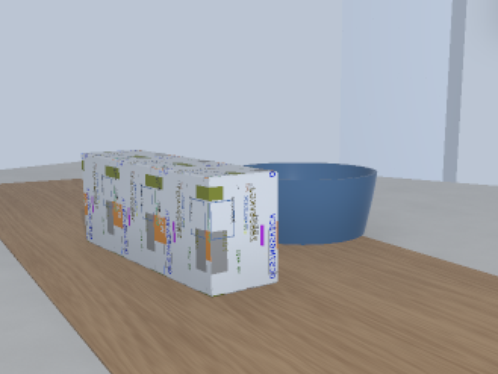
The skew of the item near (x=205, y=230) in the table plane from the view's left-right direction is 55 degrees.
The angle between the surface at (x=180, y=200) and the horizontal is 90 degrees.
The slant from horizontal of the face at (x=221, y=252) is 90 degrees.
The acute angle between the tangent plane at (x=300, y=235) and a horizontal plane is 78 degrees.
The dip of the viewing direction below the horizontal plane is 8 degrees.
